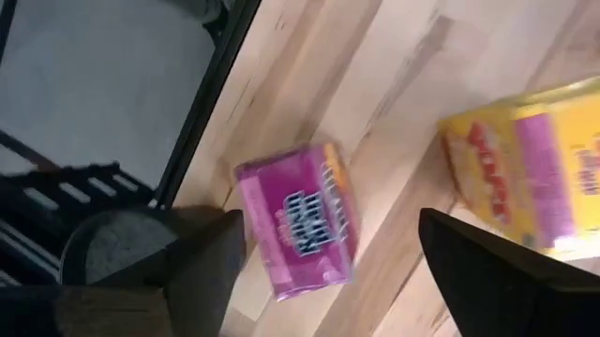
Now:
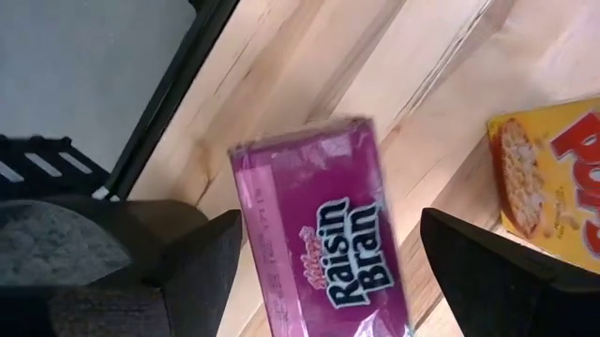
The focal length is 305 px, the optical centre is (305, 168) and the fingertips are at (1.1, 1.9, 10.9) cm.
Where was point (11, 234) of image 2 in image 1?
[104, 235]
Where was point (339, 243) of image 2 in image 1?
[300, 217]
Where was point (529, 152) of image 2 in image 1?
[459, 145]
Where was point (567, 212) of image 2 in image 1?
[479, 187]
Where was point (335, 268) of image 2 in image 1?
[298, 232]
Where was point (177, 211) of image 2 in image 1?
[206, 212]
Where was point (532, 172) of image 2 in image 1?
[462, 160]
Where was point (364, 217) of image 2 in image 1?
[312, 200]
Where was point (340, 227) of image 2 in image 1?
[299, 208]
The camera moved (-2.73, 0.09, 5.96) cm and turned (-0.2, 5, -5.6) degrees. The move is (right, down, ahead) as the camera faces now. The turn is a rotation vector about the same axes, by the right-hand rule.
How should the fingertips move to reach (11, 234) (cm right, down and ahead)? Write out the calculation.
In image 1: (104, 235)
Lens distortion: small
Without the rotation = (104, 235) rotated by (0.2, -5, 5.6) degrees = (57, 216)
Parallax in x = 57 − 11 = 46 px
Pixels from centre = 57 − 305 = -248 px
Depth = (focal length × move right − pixels from centre × move ahead) ÷ parallax = (305 × (-2.73) − (-248) × 5.96) ÷ 46 = (-832.65 − (-1478.08)) ÷ 46 = 645.43 ÷ 46 = 14.0 cm
Right of the camera ≈ -13.7 cm
Down from the camera ≈ 3.1 cm
Offset = (right, down, depth) − fingertips = (-13.7, 3.1, 14.0) − (1.1, 1.9, 10.9) = (-14.8, 1.2, 3.1) cm
Between the fingers? no
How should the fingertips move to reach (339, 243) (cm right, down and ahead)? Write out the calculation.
In image 1: (300, 217)
Lens distortion: small
Without the rotation = (300, 217) rotated by (0.2, -5, 5.6) degrees = (269, 214)
Parallax in x = 269 − 339 = -70 px
Pixels from centre = 269 − 305 = -36 px
Depth = (focal length × move right − pixels from centre × move ahead) ÷ parallax = (305 × (-2.73) − (-36) × 5.96) ÷ (-70) = (-832.65 − (-214.56)) ÷ (-70) = -618.09 ÷ (-70) = 8.8 cm
Right of the camera = (x − centre x) × depth ÷ focal length = (339 − 305) × 8.8 ÷ 305 = 1.0 cm
Down from the camera = (y − centre y) × depth ÷ focal length = (243 − 168) × 8.8 ÷ 305 = 2.2 cm
Offset = (right, down, depth) − fingertips = (1.0, 2.2, 8.8) − (1.1, 1.9, 10.9) = (-0.1, 0.3, -2.1) cm
Between the fingers? yes
